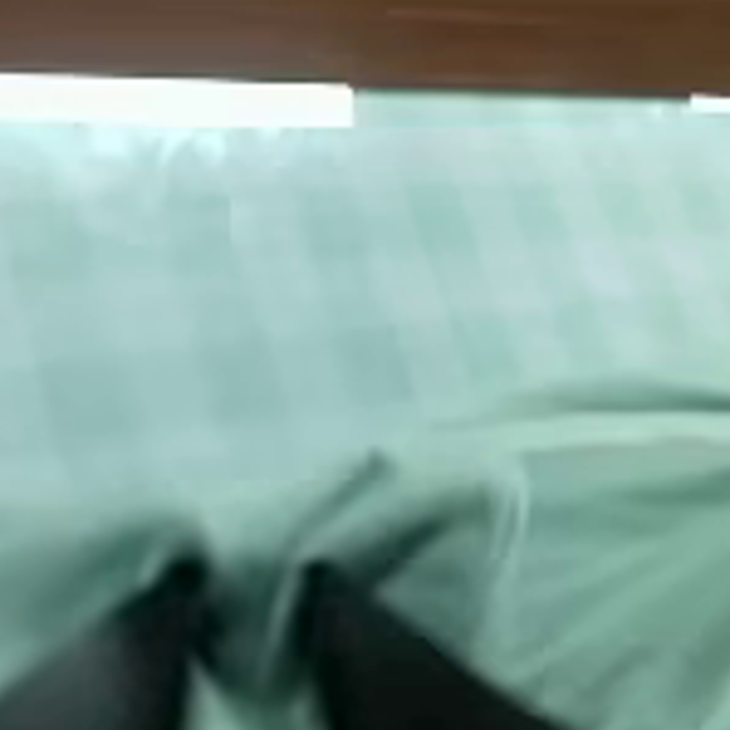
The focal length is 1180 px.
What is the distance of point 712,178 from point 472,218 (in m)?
0.20

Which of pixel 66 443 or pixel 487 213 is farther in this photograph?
pixel 487 213

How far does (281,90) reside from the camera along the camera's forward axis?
612 mm

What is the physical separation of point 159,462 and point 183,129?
0.17 metres

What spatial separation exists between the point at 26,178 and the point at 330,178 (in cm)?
16.3

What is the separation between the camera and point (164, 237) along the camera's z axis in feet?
1.76

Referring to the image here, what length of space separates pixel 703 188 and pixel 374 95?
0.762 ft

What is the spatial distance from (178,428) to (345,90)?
0.23 meters

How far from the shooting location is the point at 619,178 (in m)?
0.72

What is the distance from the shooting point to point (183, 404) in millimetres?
508

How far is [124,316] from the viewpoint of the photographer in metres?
0.51

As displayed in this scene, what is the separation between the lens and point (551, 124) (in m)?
0.71

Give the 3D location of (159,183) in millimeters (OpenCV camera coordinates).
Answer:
(-95, -84, 546)

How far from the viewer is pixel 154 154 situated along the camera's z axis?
1.806 feet

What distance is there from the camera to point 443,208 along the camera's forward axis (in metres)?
0.64

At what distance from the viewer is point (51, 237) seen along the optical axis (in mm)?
502

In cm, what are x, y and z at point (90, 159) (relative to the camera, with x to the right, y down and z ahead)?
(-12.4, -9.3, 53.0)

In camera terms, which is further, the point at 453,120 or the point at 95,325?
the point at 453,120

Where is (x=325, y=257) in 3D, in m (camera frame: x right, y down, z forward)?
(-0.019, -0.053, 0.584)

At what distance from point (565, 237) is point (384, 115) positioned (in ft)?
0.41
